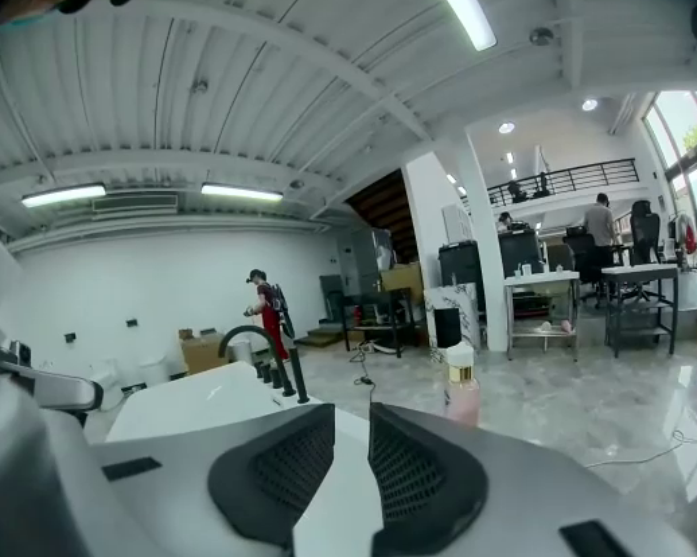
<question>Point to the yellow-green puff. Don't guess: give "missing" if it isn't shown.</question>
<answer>missing</answer>
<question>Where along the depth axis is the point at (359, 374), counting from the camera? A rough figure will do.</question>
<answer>Approx. 7 ft</answer>
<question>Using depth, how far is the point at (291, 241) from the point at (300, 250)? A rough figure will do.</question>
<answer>Approx. 1 ft</answer>
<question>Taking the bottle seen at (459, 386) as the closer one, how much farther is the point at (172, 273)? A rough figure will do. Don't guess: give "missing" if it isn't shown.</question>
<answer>Approx. 9 ft</answer>
